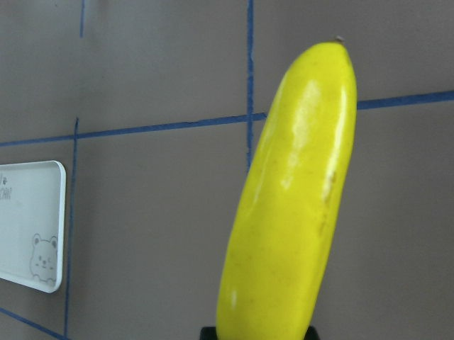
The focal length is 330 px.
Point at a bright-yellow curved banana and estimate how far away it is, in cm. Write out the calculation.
Position in the image: (281, 237)
Edge pixels: (245, 182), (339, 204)
Span in pixels = √((339 - 245)² + (204 - 182)²) = 97 px
Real span ≈ 3.6 cm
Distance = focal length × real span / span in pixels = 330 × 3.6 / 97 = 12.2 cm
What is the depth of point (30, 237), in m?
0.725
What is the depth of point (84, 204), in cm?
63.2
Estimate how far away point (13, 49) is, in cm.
83.8
